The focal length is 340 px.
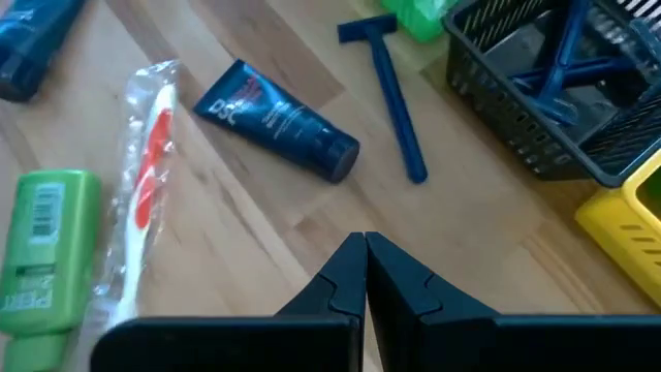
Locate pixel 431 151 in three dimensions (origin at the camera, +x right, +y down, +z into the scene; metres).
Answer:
(0.057, -0.020, 0.202)

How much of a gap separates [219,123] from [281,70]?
53 millimetres

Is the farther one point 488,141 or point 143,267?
point 488,141

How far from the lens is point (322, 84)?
0.699 feet

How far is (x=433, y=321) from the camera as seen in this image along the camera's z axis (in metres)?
0.05

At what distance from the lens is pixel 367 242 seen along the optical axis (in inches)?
3.72

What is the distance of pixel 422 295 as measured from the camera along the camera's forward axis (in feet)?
0.21

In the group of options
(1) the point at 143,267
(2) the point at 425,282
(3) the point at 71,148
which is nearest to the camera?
(2) the point at 425,282

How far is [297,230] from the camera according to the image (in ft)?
0.62

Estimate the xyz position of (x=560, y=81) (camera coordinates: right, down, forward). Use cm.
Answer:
(12.9, -6.0, 19.2)

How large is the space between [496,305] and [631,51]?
0.18 meters

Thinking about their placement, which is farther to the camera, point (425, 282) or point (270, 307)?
point (270, 307)

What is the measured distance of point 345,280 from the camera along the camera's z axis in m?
0.07

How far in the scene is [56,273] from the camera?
16.0 centimetres

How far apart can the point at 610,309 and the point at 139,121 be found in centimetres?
28.7

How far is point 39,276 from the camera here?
6.21 inches

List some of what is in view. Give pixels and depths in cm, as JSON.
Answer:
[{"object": "plastic-wrapped toothbrush", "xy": [139, 196], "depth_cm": 18.4}, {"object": "blue razor", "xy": [398, 103], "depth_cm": 19.9}, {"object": "navy tube", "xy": [280, 119], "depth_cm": 18.3}]

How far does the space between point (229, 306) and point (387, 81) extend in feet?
0.52
